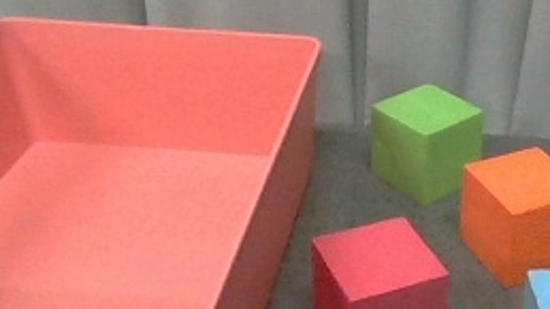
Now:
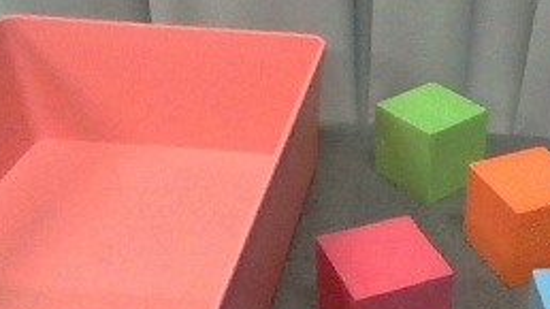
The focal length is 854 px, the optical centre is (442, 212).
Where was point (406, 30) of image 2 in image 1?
[401, 32]
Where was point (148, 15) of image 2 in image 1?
[144, 18]
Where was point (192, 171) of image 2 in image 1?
[189, 173]
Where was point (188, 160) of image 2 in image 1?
[185, 162]
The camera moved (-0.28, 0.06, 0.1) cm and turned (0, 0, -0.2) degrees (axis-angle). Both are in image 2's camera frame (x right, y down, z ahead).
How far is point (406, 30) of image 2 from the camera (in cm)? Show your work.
In image 1: (401, 32)
Lens distortion: small
With the camera's turn undone = (401, 32) rotated by (0, 0, 0.2) degrees = (402, 32)
Shift in x = 402 − 406 = -4 px, too small to triangulate
Depth ≈ 67.0 cm
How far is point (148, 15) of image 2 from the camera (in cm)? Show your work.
In image 1: (144, 18)
Lens distortion: small
With the camera's turn undone = (144, 18) rotated by (0, 0, 0.2) degrees = (145, 17)
Shift in x = 145 − 148 = -3 px, too small to triangulate
Depth ≈ 71.2 cm
